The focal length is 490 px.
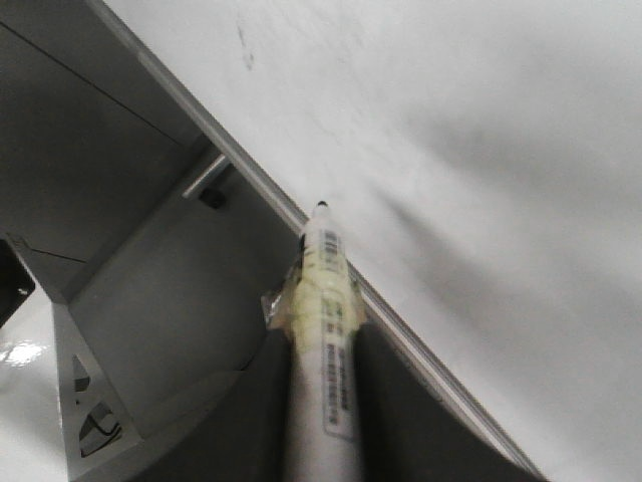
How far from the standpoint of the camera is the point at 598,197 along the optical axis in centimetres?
15.9

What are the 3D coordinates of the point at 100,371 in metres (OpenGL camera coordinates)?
(-0.264, -0.165, -0.583)

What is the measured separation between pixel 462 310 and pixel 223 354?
112.7cm

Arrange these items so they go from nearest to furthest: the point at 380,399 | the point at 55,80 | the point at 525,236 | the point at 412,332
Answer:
the point at 380,399, the point at 525,236, the point at 412,332, the point at 55,80

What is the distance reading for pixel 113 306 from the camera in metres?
1.441

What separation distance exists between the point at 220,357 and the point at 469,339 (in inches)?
44.25

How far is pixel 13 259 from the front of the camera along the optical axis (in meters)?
0.522

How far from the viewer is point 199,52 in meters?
0.328

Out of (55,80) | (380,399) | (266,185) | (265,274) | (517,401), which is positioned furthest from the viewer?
(265,274)

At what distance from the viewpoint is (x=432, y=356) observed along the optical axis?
277mm

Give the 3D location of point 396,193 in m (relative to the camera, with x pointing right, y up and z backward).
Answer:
(0.035, 0.018, -0.238)

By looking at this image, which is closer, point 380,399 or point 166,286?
point 380,399

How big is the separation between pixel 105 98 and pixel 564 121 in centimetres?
103.8

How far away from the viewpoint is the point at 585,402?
0.204 metres

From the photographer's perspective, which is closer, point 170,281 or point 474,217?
point 474,217

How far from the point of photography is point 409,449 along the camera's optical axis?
6.8 centimetres

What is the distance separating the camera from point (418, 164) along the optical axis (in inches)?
8.56

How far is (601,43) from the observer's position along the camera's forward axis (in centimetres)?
13.8

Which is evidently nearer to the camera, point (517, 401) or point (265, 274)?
point (517, 401)

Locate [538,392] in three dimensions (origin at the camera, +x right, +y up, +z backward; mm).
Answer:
(96, -73, -224)

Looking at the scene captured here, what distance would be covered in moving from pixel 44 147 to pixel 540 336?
1.052 meters

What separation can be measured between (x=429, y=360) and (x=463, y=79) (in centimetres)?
16.1

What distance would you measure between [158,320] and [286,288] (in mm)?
1341
